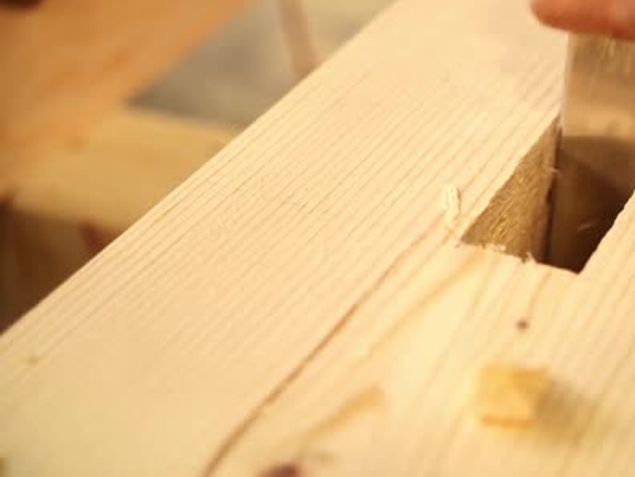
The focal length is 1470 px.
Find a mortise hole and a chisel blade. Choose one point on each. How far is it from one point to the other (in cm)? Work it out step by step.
Mortise hole: pixel (600, 203), depth: about 48.2 cm
Chisel blade: pixel (602, 138), depth: about 46.7 cm
Offset in the image plane: about 2.0 cm
Depth offset = 48.2 - 46.7 = 1.5 cm
Total distance = sqrt(offset in the image plane^2 + depth offset^2) = sqrt(2.0^2 + 1.5^2) = 2.5 cm
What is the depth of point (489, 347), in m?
0.389
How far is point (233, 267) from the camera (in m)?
0.413
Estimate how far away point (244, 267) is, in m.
0.413
